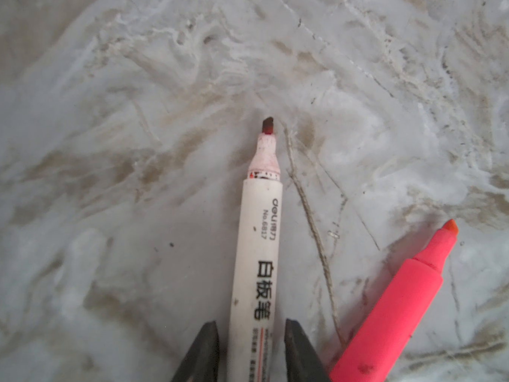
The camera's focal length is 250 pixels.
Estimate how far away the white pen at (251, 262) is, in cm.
8.9
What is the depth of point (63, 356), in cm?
9.0
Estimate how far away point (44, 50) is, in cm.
10.1
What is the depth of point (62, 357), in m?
0.090
